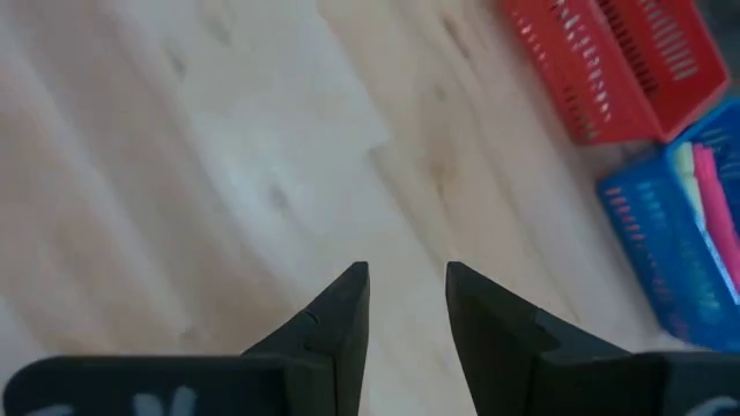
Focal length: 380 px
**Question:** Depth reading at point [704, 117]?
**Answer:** I'd say 24.1 cm.

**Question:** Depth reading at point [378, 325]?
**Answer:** I'd say 18.6 cm.

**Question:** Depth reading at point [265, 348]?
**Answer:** I'd say 6.0 cm.

